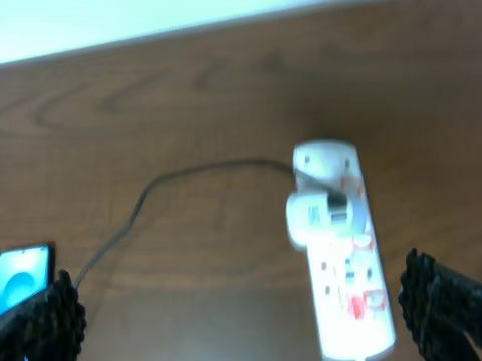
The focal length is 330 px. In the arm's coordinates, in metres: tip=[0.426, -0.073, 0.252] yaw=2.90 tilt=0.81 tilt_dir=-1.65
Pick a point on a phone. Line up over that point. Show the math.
Phone: pixel (24, 277)
Spot straight below the gripper: (272, 301)
Gap right in the image ≈ -0.290 m
Gap up in the image ≈ 0.024 m
Image right, in the arm's axes = (cos(yaw), sin(yaw)) = (cos(2.90), sin(2.90)) = (-0.971, 0.239)
Image up, in the arm's axes = (-sin(yaw), cos(yaw)) = (-0.239, -0.971)
Move = gap right * image right + gap up * image up = -0.290 * (-0.971, 0.239) + 0.024 * (-0.239, -0.971) = (0.276, -0.093) m
New position = tip + move = (0.426, -0.073) + (0.276, -0.093) = (0.702, -0.166) m
Length of the move = sqrt(0.276^2 + (-0.093)^2) = 0.291 m
Lined up already (within 0.02 m)? 0.291 >= 0.02, so no
